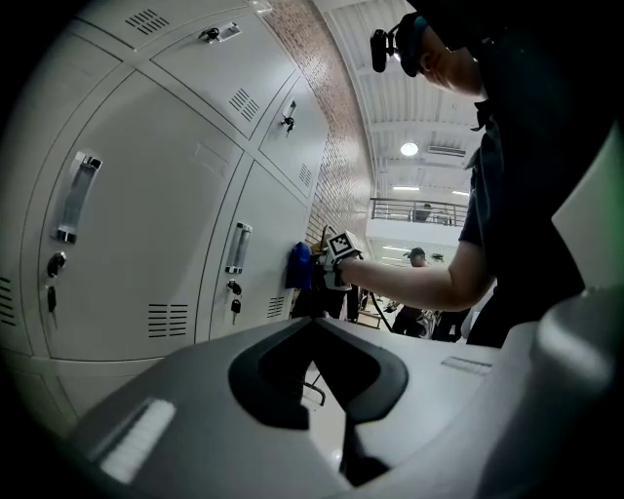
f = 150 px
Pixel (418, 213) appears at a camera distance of 400.6 cm.
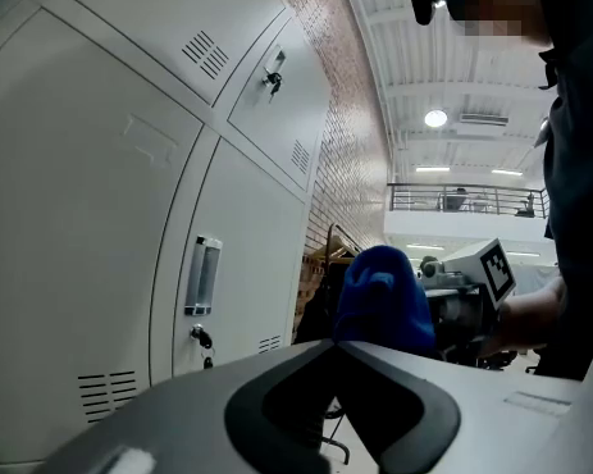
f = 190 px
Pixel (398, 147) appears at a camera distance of 442.2 cm.
